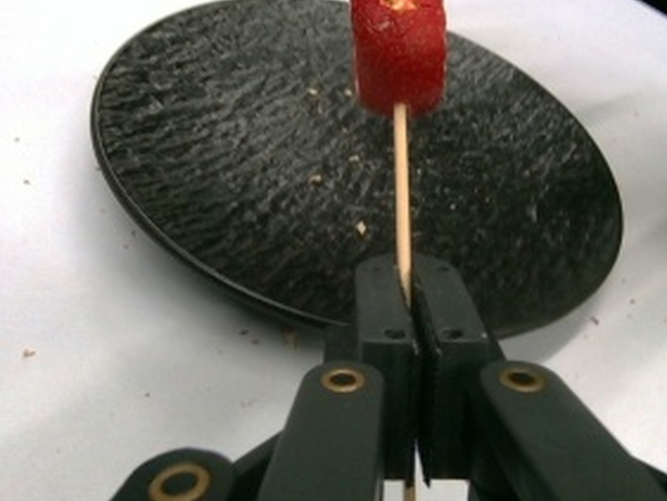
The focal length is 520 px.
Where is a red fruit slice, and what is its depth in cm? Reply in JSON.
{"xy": [399, 17], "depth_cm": 9.5}
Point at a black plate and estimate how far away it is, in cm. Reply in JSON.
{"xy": [245, 153], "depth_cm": 19.5}
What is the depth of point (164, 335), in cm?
15.1
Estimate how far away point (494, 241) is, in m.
0.192
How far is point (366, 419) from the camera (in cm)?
6.4
